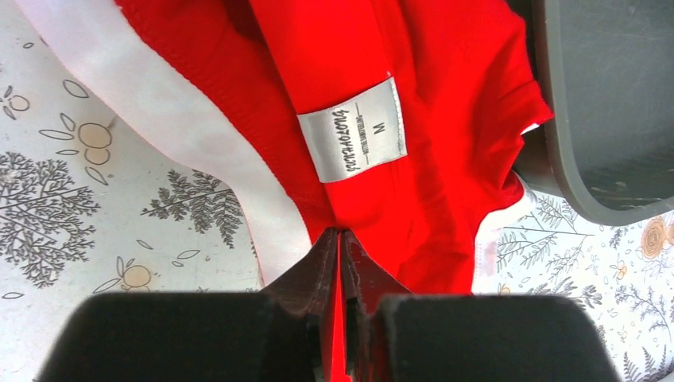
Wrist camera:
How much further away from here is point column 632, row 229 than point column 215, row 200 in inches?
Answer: 5.8
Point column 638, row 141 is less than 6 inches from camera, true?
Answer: no
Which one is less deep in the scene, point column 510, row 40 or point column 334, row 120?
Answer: point column 334, row 120
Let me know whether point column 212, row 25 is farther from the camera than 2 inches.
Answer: yes
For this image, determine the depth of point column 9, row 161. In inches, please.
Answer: 4.9
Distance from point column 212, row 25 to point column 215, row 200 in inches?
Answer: 3.1
